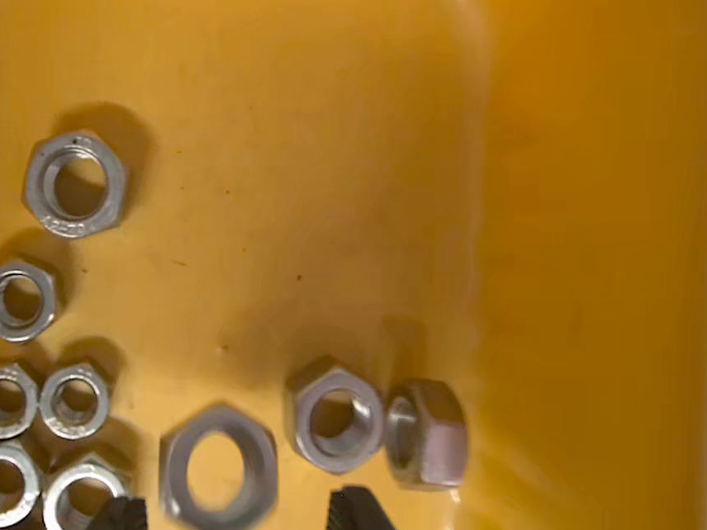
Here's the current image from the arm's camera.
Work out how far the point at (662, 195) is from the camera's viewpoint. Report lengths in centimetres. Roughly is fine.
12 centimetres
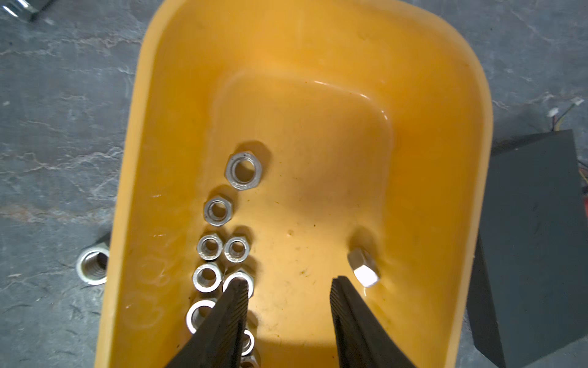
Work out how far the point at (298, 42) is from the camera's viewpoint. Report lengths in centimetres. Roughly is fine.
12 centimetres
